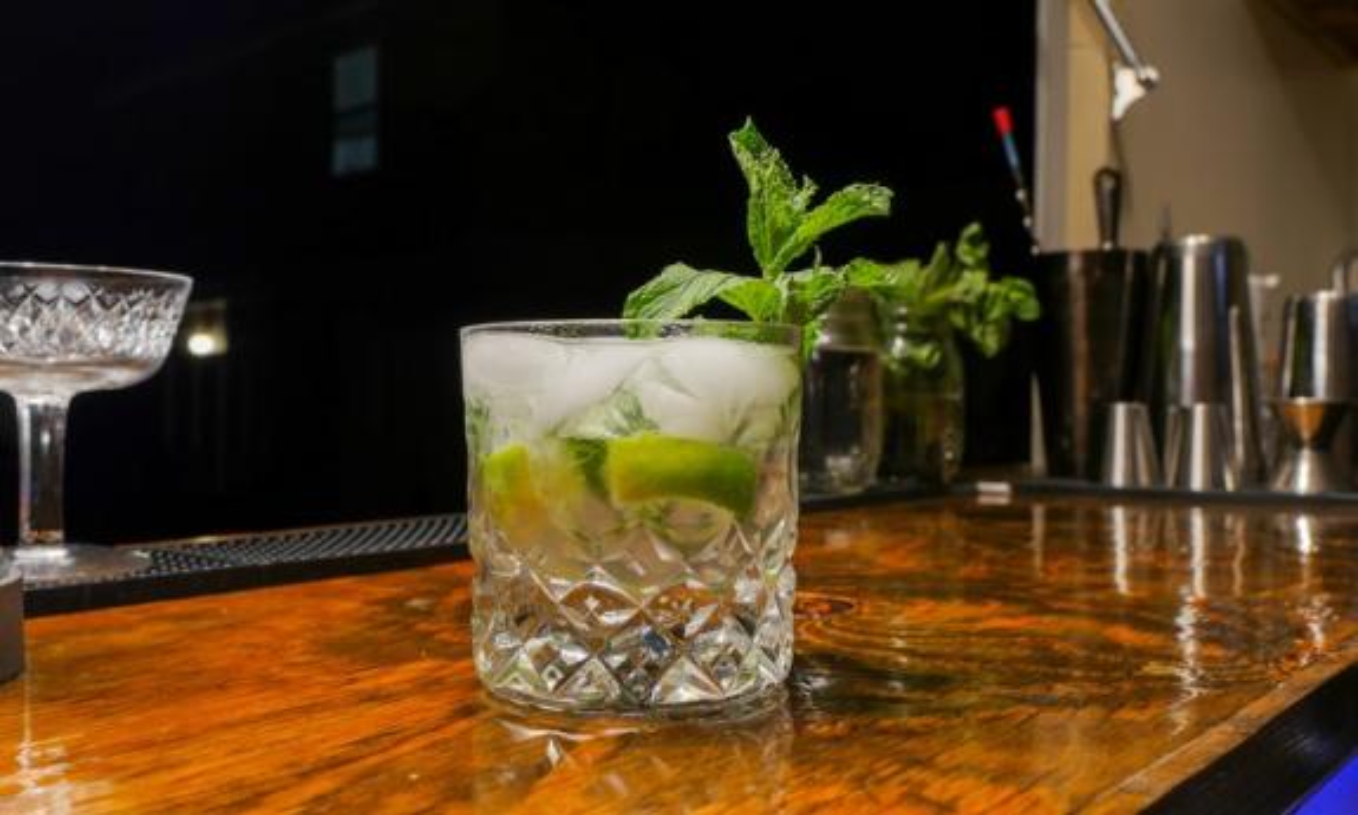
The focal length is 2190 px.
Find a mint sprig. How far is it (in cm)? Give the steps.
Position in the image: (771, 246)
Endpoints: (629, 317), (877, 185)
Span in pixels = √((877 - 629)² + (317 - 185)²) = 281 px
Real span ≈ 8.0 cm
Distance from the camera = focal length · real span / span in pixels = 2190 · 8.0 / 281 = 62.3 cm
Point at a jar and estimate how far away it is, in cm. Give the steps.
Position in the image: (841, 400)
Endpoints: (834, 492), (853, 289)
Span in pixels = √((853 - 834)² + (492 - 289)²) = 204 px
Real span ≈ 11.1 cm
Distance from the camera = focal length · real span / span in pixels = 2190 · 11.1 / 204 = 119.2 cm
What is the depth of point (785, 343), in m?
0.61
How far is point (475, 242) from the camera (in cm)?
109.3
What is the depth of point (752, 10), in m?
1.33
